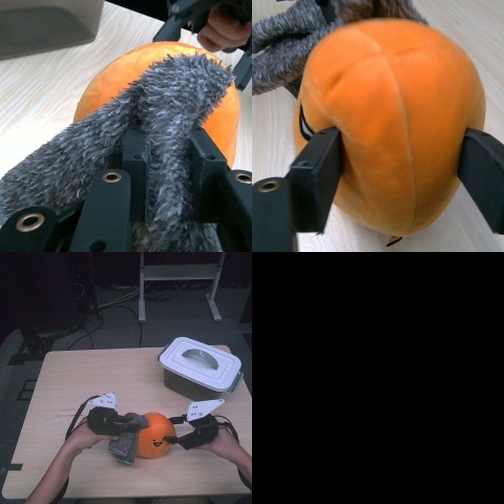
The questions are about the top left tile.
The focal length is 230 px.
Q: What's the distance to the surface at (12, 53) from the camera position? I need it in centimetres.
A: Around 29.6 cm
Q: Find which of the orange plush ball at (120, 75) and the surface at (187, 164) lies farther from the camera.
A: The orange plush ball at (120, 75)
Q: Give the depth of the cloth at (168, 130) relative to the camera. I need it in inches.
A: Around 3.5 in
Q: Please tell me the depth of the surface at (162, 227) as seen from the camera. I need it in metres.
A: Around 0.074 m
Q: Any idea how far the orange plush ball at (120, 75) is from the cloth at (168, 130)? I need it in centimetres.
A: Around 6.5 cm
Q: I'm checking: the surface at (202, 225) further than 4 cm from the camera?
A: Yes
